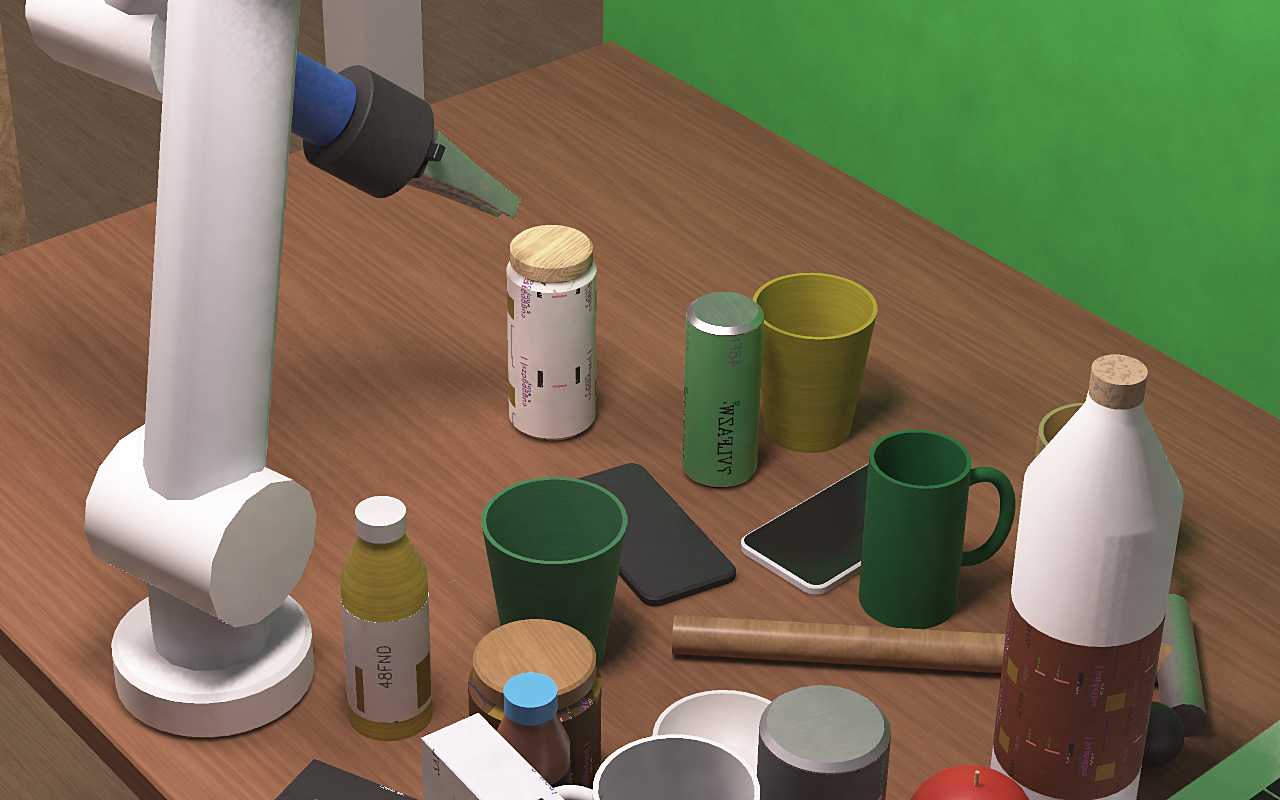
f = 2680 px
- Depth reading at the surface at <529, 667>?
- 1.56 m
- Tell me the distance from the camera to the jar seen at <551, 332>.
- 1.87 m
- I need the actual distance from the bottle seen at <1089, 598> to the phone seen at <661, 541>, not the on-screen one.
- 0.41 m
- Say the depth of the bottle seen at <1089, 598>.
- 1.48 m
